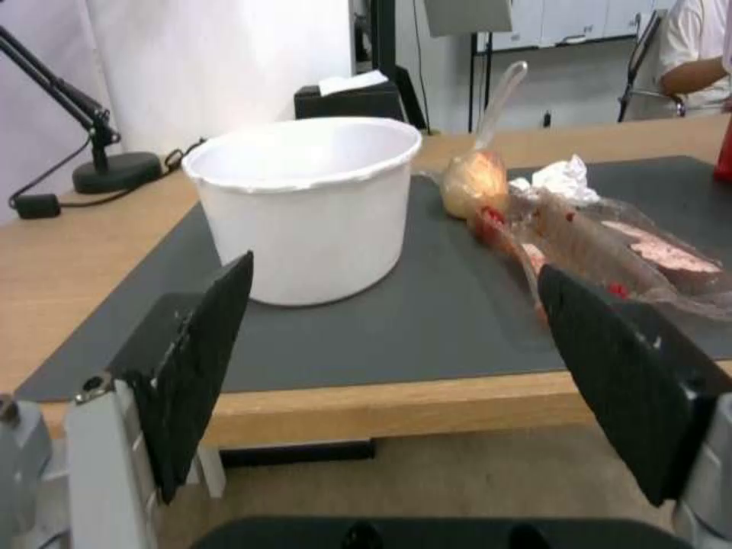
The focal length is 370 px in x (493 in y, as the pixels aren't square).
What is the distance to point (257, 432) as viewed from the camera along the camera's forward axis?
0.872 ft

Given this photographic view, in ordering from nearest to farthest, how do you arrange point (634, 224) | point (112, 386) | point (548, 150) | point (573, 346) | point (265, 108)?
1. point (112, 386)
2. point (573, 346)
3. point (634, 224)
4. point (548, 150)
5. point (265, 108)

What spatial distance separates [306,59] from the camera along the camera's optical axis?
860 mm

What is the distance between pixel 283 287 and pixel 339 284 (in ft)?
0.163

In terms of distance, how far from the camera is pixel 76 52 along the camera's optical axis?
0.834m

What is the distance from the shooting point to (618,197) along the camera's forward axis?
482 mm

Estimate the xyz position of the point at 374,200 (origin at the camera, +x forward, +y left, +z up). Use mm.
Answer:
(313, -7, 47)

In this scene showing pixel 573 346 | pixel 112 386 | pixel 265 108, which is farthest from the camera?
pixel 265 108

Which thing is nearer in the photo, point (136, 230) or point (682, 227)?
point (682, 227)

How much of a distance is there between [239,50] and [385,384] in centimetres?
80.4

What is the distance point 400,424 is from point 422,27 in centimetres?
288.7

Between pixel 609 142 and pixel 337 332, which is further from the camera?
pixel 609 142

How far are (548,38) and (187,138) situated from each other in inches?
104.16

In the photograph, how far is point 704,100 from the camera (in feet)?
5.416

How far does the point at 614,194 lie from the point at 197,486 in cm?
125.4

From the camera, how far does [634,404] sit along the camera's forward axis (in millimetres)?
83

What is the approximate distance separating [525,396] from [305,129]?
352 mm

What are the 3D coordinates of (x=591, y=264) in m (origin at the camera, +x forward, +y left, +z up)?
(0.313, -0.192, 0.007)

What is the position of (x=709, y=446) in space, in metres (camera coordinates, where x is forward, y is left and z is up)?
(0.068, -0.064, -0.024)

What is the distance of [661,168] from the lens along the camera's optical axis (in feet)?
1.839

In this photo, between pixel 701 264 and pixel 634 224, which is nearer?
pixel 701 264

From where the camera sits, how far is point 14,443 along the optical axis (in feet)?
0.228

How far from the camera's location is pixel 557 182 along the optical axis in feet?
1.522
